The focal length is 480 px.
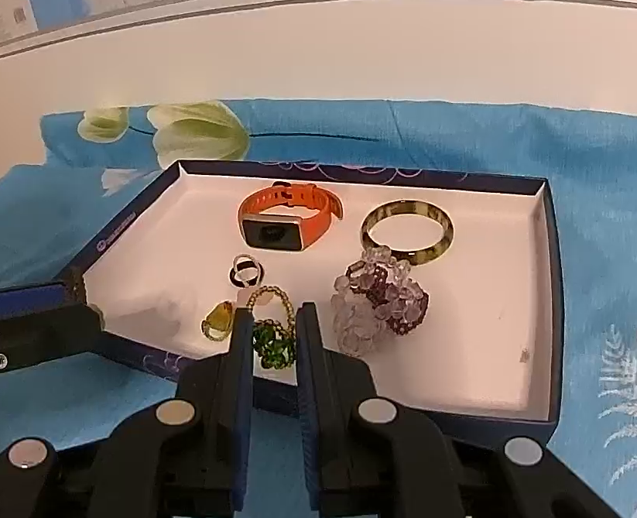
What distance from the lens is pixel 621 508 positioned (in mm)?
153

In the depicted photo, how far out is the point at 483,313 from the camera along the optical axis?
0.26 meters

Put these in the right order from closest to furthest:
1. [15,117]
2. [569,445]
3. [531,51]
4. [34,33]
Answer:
[569,445] < [531,51] < [34,33] < [15,117]

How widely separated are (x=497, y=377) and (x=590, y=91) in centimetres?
25.6

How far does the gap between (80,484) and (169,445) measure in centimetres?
1.8

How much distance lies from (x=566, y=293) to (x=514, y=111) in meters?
0.17

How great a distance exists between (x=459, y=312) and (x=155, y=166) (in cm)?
38.1

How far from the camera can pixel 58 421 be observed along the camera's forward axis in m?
0.23

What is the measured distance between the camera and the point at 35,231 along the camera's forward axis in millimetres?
384

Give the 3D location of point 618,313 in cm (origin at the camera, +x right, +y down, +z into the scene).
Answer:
(17.2, 3.6, 23.2)

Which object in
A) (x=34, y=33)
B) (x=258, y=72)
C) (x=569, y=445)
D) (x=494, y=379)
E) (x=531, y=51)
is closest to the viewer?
(x=569, y=445)

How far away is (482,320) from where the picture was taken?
25.2 cm

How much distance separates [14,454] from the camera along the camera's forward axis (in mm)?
63

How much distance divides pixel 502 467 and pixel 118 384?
0.763ft

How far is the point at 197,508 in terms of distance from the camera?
7.0 centimetres

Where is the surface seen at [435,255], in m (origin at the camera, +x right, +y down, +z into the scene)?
(0.073, -0.001, 0.292)

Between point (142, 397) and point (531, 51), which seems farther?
point (531, 51)

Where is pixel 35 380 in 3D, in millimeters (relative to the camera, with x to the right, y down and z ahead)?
(-173, 81, 251)

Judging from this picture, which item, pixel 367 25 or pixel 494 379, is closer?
pixel 494 379

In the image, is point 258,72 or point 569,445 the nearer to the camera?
point 569,445

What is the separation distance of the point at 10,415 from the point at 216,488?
0.778 feet

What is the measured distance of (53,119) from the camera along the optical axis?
20.98 inches

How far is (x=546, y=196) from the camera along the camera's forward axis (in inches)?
11.21
